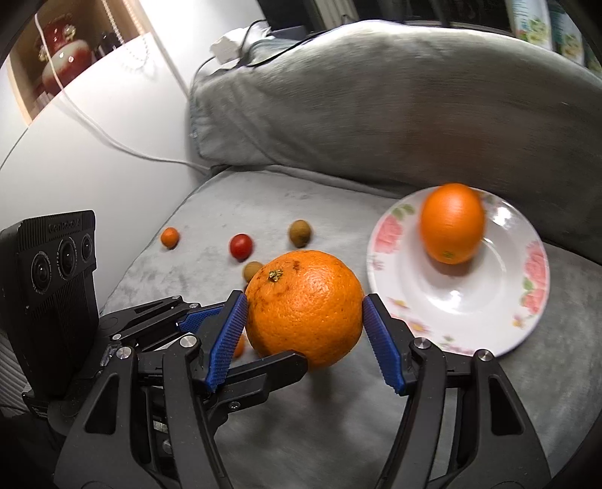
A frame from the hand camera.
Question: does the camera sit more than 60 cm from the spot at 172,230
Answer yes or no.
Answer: No

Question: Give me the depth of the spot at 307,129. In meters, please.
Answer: The camera is 0.270 m from the spot at 307,129.

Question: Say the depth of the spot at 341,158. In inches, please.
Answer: Estimated at 11.1 in.

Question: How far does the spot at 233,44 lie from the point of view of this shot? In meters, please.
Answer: It's 0.251 m away.

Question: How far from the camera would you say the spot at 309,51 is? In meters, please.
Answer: The depth is 0.192 m.

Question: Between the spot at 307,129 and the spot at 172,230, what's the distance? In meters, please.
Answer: I get 0.287 m.

